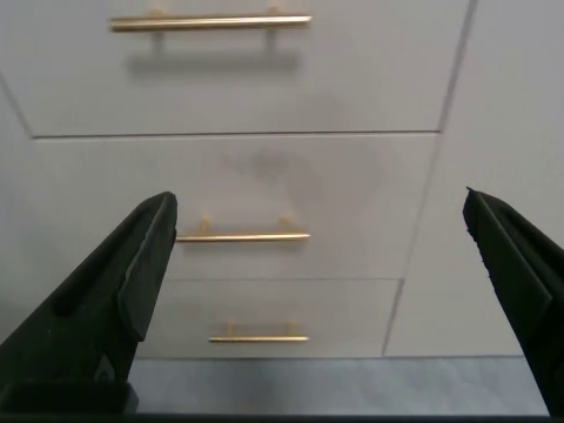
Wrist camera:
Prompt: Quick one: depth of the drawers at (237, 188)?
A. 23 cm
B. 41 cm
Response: B. 41 cm

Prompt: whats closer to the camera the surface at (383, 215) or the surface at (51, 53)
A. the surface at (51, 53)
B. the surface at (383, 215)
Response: A. the surface at (51, 53)

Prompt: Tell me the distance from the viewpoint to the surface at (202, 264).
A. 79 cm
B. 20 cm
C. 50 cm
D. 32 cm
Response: C. 50 cm

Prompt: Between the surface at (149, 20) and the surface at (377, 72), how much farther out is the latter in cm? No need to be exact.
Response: 5 cm

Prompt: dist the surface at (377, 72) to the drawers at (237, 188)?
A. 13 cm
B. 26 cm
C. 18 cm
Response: C. 18 cm

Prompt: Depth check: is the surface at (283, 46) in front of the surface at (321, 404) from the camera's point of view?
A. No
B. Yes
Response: B. Yes

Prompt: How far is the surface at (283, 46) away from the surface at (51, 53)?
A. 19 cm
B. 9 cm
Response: A. 19 cm

